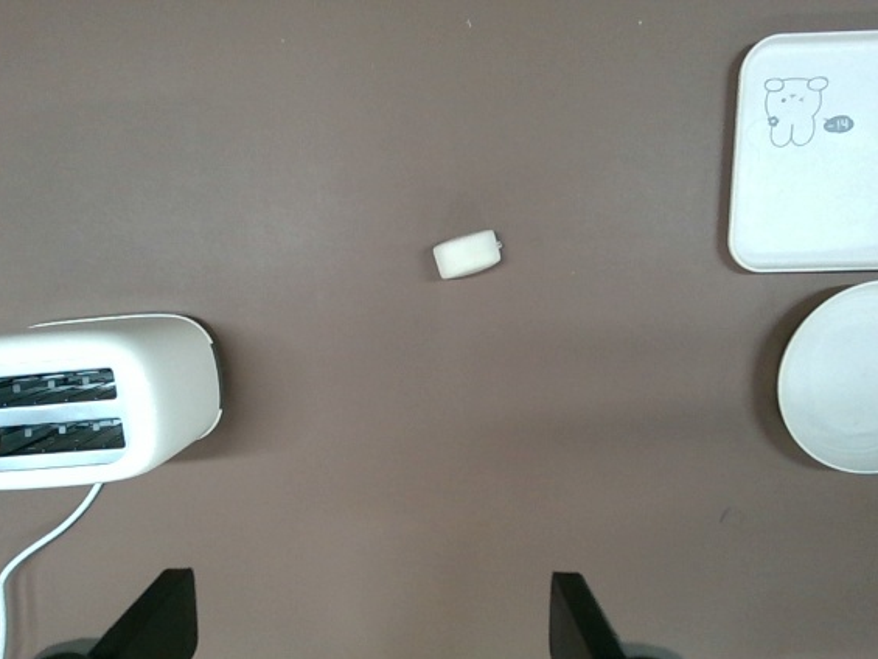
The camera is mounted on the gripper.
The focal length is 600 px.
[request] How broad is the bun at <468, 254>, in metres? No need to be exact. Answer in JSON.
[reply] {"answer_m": 0.04}
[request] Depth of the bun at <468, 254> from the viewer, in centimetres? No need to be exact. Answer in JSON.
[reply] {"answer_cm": 59}
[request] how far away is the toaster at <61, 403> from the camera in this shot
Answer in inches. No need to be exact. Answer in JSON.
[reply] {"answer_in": 20}
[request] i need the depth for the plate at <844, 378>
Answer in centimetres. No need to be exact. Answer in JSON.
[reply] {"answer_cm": 62}
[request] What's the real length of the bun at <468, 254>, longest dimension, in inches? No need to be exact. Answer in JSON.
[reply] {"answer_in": 3}
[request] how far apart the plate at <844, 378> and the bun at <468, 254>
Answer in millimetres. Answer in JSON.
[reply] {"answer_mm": 417}
